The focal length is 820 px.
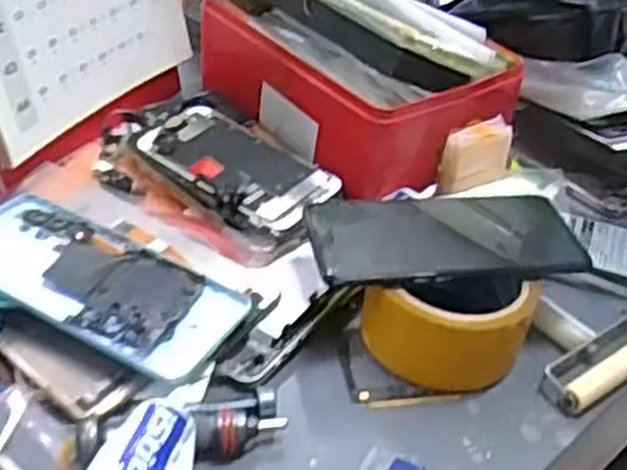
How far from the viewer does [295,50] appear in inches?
23.29

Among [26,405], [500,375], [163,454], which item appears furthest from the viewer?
[500,375]

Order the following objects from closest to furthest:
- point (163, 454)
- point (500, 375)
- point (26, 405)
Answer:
point (163, 454) → point (26, 405) → point (500, 375)

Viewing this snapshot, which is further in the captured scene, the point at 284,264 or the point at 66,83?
the point at 66,83

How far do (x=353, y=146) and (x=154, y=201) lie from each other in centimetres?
13.8

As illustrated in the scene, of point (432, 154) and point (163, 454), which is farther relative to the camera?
point (432, 154)

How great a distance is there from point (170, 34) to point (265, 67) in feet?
0.30

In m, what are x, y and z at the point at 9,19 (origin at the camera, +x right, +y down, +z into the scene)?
(-0.187, -0.132, 0.509)

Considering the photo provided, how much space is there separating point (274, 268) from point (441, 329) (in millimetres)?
112

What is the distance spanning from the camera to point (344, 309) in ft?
1.61

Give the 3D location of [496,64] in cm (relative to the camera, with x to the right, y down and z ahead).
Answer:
(13.6, -12.6, 61.5)

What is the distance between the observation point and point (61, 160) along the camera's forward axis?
0.56 metres

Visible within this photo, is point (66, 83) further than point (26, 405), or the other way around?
point (66, 83)

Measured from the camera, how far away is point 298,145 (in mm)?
604

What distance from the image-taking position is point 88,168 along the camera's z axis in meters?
0.55

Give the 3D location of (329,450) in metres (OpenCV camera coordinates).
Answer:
(0.008, 0.109, 0.414)

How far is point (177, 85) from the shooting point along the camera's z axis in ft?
2.23

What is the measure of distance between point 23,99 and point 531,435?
369 millimetres

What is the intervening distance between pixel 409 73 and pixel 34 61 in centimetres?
24.8

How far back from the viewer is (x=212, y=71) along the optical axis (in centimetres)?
66.4

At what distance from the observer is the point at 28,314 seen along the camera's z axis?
0.43m

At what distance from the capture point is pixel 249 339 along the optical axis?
0.46 meters

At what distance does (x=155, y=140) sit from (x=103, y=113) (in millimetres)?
62
